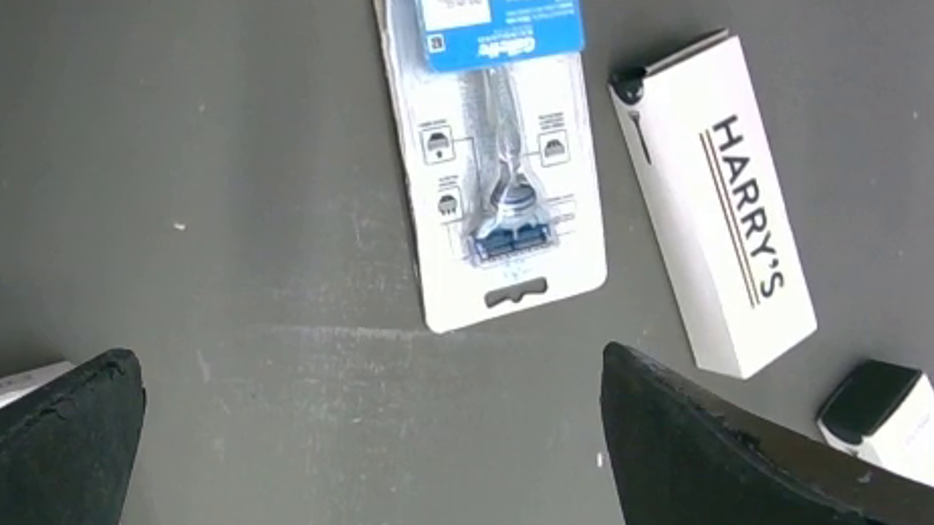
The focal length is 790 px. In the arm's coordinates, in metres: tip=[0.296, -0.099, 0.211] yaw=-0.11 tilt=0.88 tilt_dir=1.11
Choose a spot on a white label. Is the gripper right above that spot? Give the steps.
White label: at (458, 3)
Spot straight below the gripper: (195, 287)
Gap right in the picture ≈ 0.111 m
Gap up in the picture ≈ 0.120 m
Picture right, in the arm's axes = (cos(yaw), sin(yaw)) = (cos(-0.11), sin(-0.11)) = (0.994, -0.110)
Picture up, in the arm's axes = (-sin(yaw), cos(yaw)) = (0.110, 0.994)
Move = gap right × picture right + gap up × picture up = 0.111 × (0.994, -0.110) + 0.120 × (0.110, 0.994) = (0.124, 0.107) m
Target = tip + move = (0.296, -0.099) + (0.124, 0.107) = (0.420, 0.008) m
Distance to move = √(0.124² + 0.107²) = 0.164 m
Lined up (within 0.02 m)? 0.164 ≥ 0.02, so no
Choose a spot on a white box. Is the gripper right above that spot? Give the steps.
White box: at (686, 108)
Spot straight below the gripper: (195, 287)
Gap right in the picture ≈ 0.227 m
Gap up in the picture ≈ 0.079 m
Picture right, in the arm's axes = (cos(yaw), sin(yaw)) = (cos(-0.11), sin(-0.11)) = (0.994, -0.110)
Picture up, in the arm's axes = (-sin(yaw), cos(yaw)) = (0.110, 0.994)
Move = gap right × picture right + gap up × picture up = 0.227 × (0.994, -0.110) + 0.079 × (0.110, 0.994) = (0.234, 0.054) m
Target = tip + move = (0.296, -0.099) + (0.234, 0.054) = (0.530, -0.045) m
Distance to move = √(0.234² + 0.054²) = 0.240 m
Lined up (within 0.02 m)? 0.240 ≥ 0.02, so no
